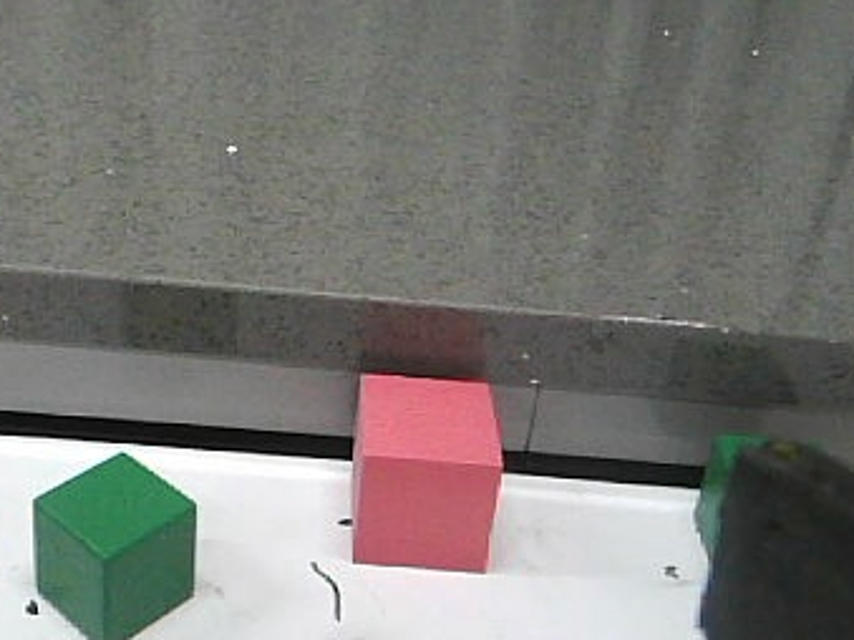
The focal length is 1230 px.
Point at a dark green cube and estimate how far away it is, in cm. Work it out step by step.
Position in the image: (114, 530)
Edges: (44, 593), (187, 498)
Size in the image = √((187 − 44)² + (593 − 498)²) = 172 px
Physical size ≈ 7.1 cm
Depth = focal length × physical size / size in the image = 1230 × 7.1 / 172 = 50.8 cm
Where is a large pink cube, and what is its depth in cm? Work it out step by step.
Position in the image: (427, 459)
Edges: (420, 564), (433, 381)
Size in the image = √((433 − 420)² + (564 − 381)²) = 183 px
Physical size ≈ 8.0 cm
Depth = focal length × physical size / size in the image = 1230 × 8.0 / 183 = 53.8 cm
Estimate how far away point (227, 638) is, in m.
0.499
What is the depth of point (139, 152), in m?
0.684
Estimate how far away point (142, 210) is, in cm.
62.1
